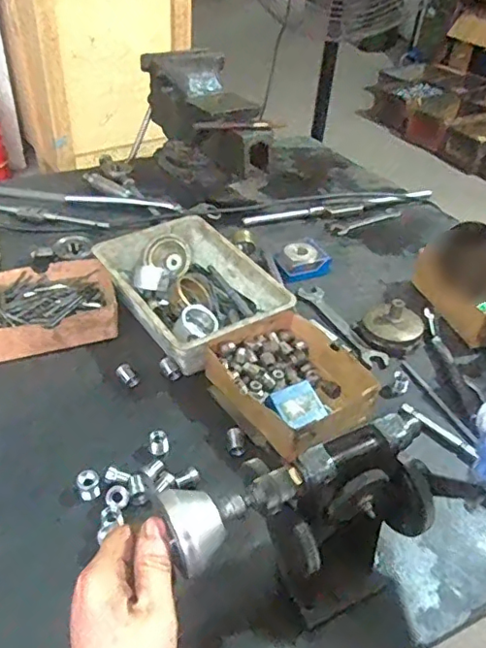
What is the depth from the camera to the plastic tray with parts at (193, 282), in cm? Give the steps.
Opposite edges: (110, 239), (202, 371)
True size across the view ≈ 21.5 cm
Size in pixels = sqrt((202 - 110)^2 + (371 - 239)^2) = 161 px
Focal length ≈ 550 px
Distance = focal length * true size / size in pixels = 550 * 21.5 / 161 = 73.4 cm
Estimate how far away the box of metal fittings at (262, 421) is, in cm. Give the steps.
Opposite edges: (240, 327), (340, 436)
True size across the view ≈ 17.0 cm
Size in pixels = sqrt((340 - 240)^2 + (436 - 327)^2) = 148 px
Distance = focal length * true size / size in pixels = 550 * 17.0 / 148 = 63.2 cm
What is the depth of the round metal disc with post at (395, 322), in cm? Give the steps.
Opposite edges: (371, 308), (413, 348)
True size across the view ≈ 7.6 cm
Size in pixels = sqrt((413 - 371)^2 + (348 - 308)^2) = 58 px
Distance = focal length * true size / size in pixels = 550 * 7.6 / 58 = 72.1 cm
